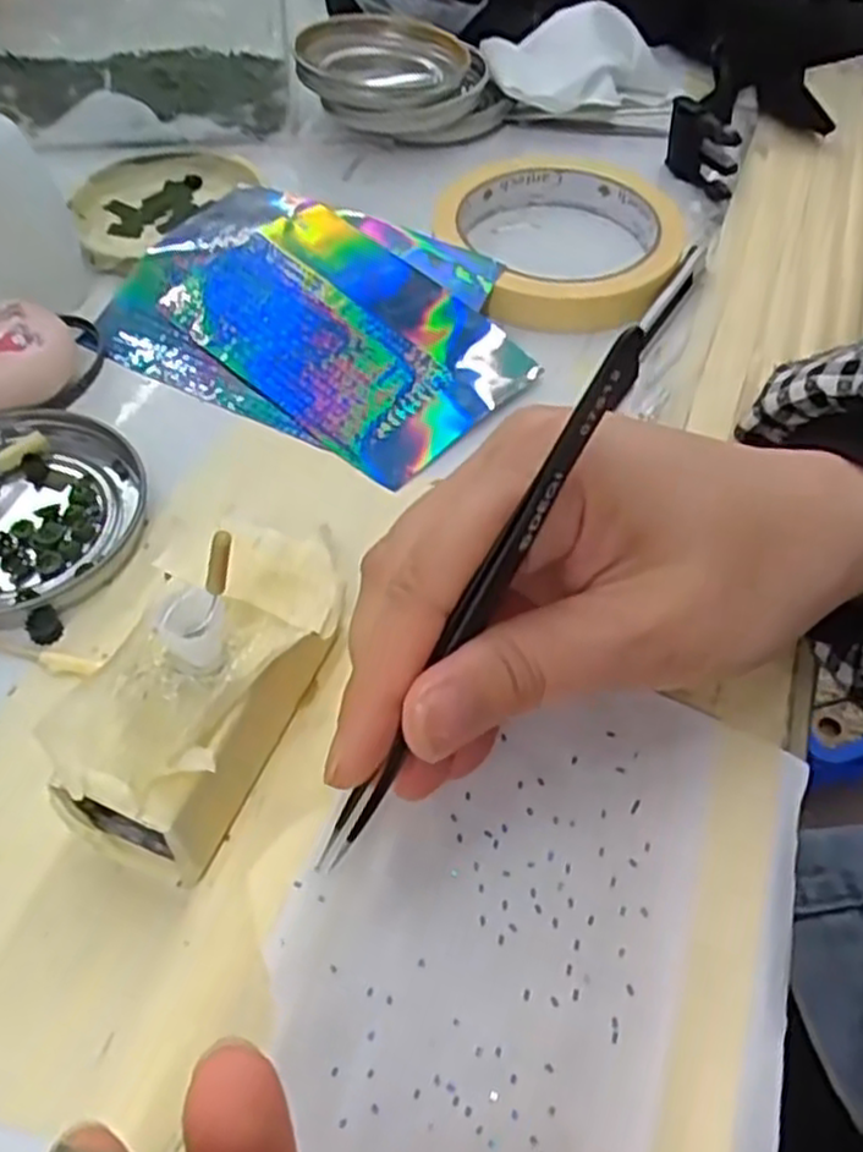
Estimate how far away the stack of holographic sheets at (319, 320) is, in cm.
31.4
